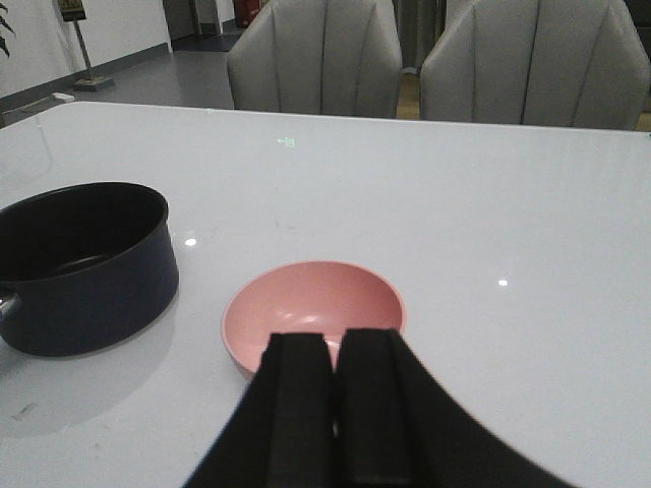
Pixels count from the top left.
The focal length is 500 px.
<question>Please tell me the depth of pixel (247, 57) as seen from the camera. Round it.</question>
<answer>132 cm</answer>
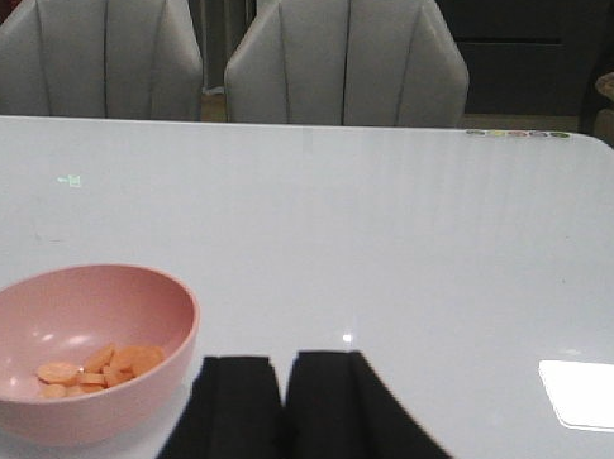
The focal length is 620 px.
<question>Please tell me the depth of pixel (248, 300) as seen from the camera. Round it.</question>
<answer>48 cm</answer>
